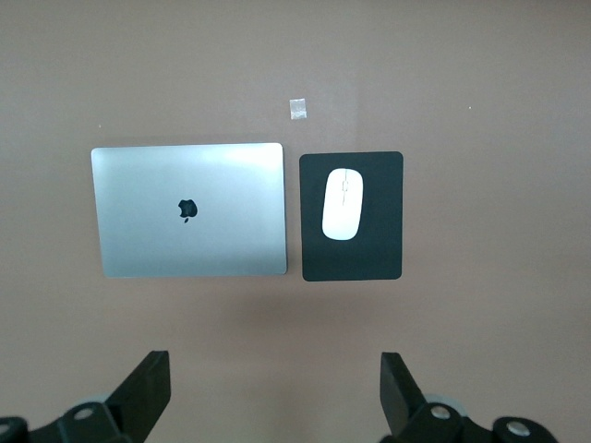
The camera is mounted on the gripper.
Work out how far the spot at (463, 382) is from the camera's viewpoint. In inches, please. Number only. 24.2
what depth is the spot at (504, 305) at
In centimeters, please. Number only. 59.3
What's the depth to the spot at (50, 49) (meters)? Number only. 0.544
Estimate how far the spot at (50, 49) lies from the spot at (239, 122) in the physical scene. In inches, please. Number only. 12.2
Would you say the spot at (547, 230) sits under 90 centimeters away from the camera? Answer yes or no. yes
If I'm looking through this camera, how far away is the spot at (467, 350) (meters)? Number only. 0.605
